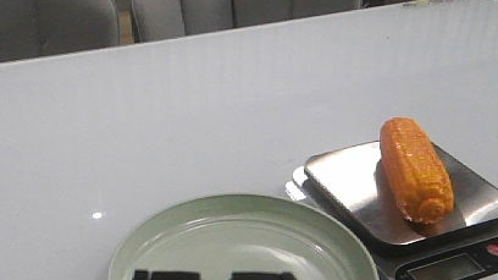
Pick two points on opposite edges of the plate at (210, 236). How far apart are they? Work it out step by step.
Actual size ~ 19.7 cm
Edge pixels: (112, 261), (376, 270)
Size in the image = sqrt((376 - 112)**2 + (270 - 261)**2) = 264 px
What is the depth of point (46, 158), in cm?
63.9
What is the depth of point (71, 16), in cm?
107.4
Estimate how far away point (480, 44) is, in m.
0.91
